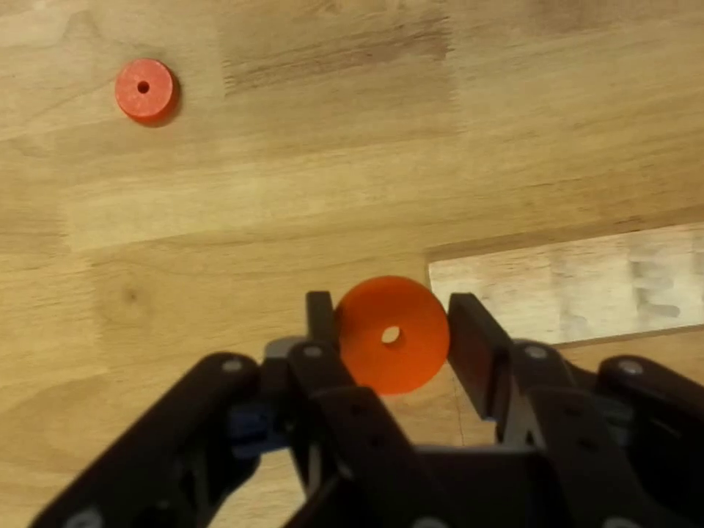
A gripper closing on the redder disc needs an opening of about 3.9cm.
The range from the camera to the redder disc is 31.6cm.
